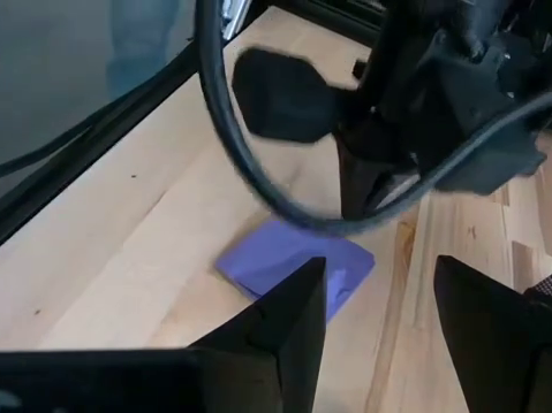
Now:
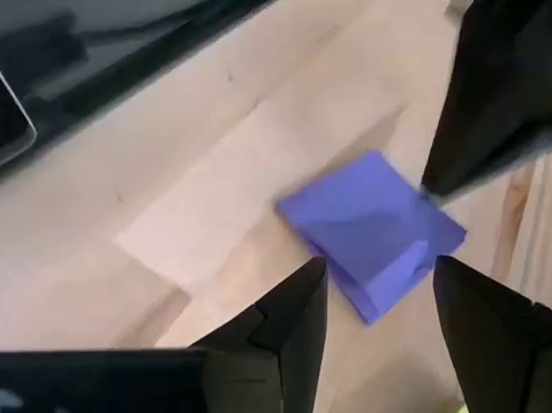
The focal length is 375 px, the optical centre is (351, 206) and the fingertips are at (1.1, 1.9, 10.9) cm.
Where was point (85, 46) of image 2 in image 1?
out of view
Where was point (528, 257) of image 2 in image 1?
[421, 280]
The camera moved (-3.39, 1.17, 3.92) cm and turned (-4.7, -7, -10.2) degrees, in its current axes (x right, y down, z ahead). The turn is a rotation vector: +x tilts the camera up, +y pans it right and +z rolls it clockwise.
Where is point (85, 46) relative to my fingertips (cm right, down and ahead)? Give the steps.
Match in image 1: out of view, so can't triangulate
Estimated depth ≈ 18.5 cm
Right of the camera ≈ -13.3 cm
Down from the camera ≈ -8.0 cm
From the fingertips = (right, down, depth) - fingertips = (-13.3, -8.0, 18.5) - (1.1, 1.9, 10.9) = (-14.4, -9.9, 7.6) cm
Would the fingertips close on that exact spot? no
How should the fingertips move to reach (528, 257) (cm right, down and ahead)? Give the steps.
Match in image 1: (421, 280)
Lens distortion: small
Without the rotation = (421, 280) rotated by (4.7, 7, 10.2) degrees = (456, 266)
Disparity in x = 456 - 528 = -72 px
Pixels from centre = 456 - 351 = 105 px
Depth = (focal length · move right - pixels from centre · move ahead) / disparity = (375 · (-3.39) - 105 · 3.92) / (-72) = (-1271.25 - 411.6) / (-72) = -1682.85 / (-72) = 23.4 cm
Right of the camera = (x - centre x) · depth / focal length = (528 - 351) · 23.4 / 375 = 11.0 cm
Down from the camera = (y - centre y) · depth / focal length = (257 - 206) · 23.4 / 375 = 3.2 cm
From the fingertips = (right, down, depth) - fingertips = (11.0, 3.2, 23.4) - (1.1, 1.9, 10.9) = (9.9, 1.3, 12.5) cm
Would the fingertips close on that exact spot? no
